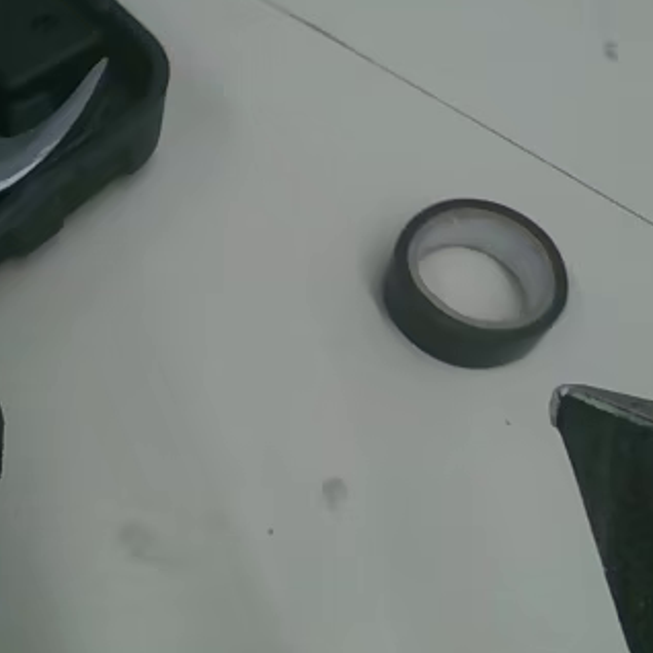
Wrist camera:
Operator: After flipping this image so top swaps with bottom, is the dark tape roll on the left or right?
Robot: right
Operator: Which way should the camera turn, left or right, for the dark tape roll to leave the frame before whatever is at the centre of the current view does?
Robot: left
